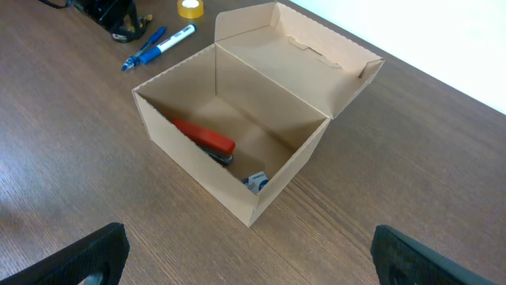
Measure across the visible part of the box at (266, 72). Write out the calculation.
Physical size ≈ 29.2 cm
Edges: (183, 167), (313, 20)
Size in pixels = √((313 − 183)² + (167 − 20)²) = 196 px
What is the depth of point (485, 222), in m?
0.353
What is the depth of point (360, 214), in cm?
34.1
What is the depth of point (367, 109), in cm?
45.2
